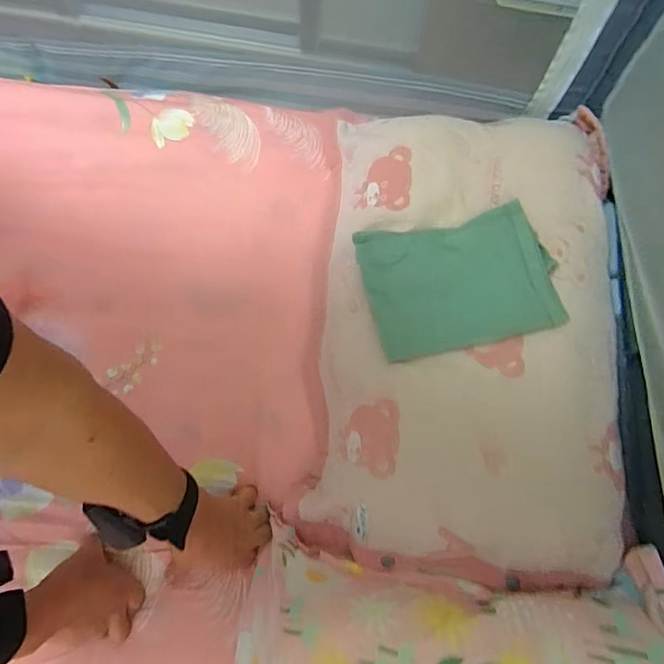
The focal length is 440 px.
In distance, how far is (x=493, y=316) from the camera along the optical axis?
0.481 metres

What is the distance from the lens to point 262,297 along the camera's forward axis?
55.7 cm

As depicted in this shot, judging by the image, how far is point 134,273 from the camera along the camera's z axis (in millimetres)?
563

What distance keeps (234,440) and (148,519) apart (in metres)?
0.172

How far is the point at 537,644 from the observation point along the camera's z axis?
38.8cm

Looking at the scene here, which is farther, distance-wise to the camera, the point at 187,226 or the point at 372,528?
the point at 187,226

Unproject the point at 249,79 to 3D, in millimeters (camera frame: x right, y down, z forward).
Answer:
(-125, -383, 670)

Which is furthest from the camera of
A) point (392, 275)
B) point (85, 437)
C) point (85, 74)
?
point (85, 74)

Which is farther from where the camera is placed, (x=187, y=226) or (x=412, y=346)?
(x=187, y=226)

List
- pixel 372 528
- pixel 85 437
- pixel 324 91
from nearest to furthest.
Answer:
pixel 85 437
pixel 372 528
pixel 324 91

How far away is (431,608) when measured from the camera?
1.312ft

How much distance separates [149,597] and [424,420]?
383mm

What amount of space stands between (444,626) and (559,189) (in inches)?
18.34

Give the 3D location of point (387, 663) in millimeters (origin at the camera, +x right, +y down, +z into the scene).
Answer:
(47, 281, 375)

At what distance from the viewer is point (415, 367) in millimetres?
482

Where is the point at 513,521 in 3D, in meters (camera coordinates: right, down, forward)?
(0.173, 0.180, 0.420)

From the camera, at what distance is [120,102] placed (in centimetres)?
60.5

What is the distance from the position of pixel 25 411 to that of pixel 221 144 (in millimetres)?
465

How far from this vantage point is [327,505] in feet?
1.519

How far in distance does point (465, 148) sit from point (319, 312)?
0.259 meters

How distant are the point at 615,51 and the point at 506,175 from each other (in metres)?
0.186

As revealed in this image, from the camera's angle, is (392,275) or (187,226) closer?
(392,275)

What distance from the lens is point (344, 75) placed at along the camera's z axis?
2.064ft
